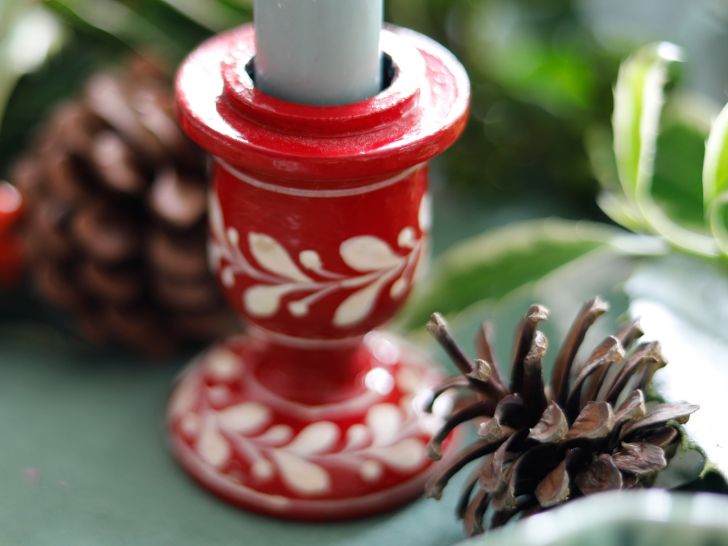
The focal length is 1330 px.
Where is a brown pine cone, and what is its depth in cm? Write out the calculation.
Pixel: (122, 216)
Opposite edges: (94, 77), (151, 353)
Size in pixels = sqrt((151 - 94)**2 + (353 - 77)**2) = 282 px
True size ~ 5.7 cm
Depth = focal length * true size / size in pixels = 1330 * 5.7 / 282 = 26.9 cm
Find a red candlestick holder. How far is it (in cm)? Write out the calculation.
Pixel: (313, 284)
Opposite edges: (299, 518), (385, 29)
Size in pixels = sqrt((385 - 299)**2 + (518 - 29)**2) = 497 px
True size ~ 8.8 cm
Depth = focal length * true size / size in pixels = 1330 * 8.8 / 497 = 23.5 cm
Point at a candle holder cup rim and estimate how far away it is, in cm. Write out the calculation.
Pixel: (322, 127)
Opposite edges: (180, 112), (464, 114)
Size in pixels = sqrt((464 - 180)**2 + (114 - 112)**2) = 284 px
True size ~ 4.7 cm
Depth = focal length * true size / size in pixels = 1330 * 4.7 / 284 = 22.0 cm
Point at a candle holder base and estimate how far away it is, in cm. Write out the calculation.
Pixel: (309, 432)
Opposite edges: (167, 419), (433, 430)
Size in pixels = sqrt((433 - 167)**2 + (430 - 419)**2) = 266 px
True size ~ 5.0 cm
Depth = focal length * true size / size in pixels = 1330 * 5.0 / 266 = 25.0 cm
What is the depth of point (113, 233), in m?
0.264
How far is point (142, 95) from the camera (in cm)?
27.3
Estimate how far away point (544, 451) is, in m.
0.208
